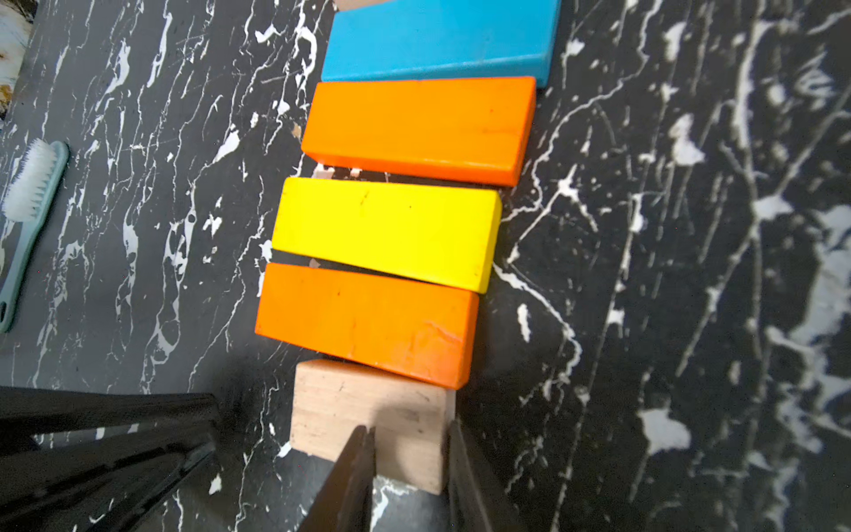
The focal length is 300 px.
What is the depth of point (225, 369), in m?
0.145
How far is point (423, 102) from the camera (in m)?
0.105
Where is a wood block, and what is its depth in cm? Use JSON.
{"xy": [400, 326], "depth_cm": 9.6}
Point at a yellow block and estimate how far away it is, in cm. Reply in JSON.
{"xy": [418, 231], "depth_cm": 9.6}
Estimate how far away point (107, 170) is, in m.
0.219
